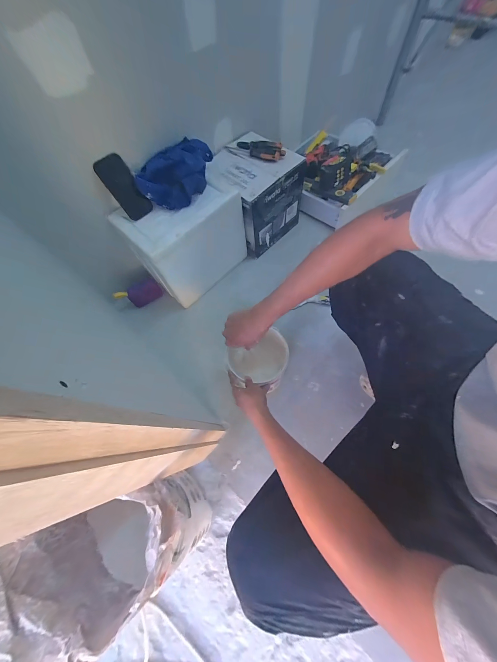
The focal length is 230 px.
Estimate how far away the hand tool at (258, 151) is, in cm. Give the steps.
Edge pixels: (236, 146), (285, 151)
Real span parallel to the image plane ≈ 18.1 cm
Span in pixels = √((285 − 236)² + (151 − 146)²) = 49 px
Depth = focal length × real span / span in pixels = 230 × 18.1 / 49 = 85.0 cm
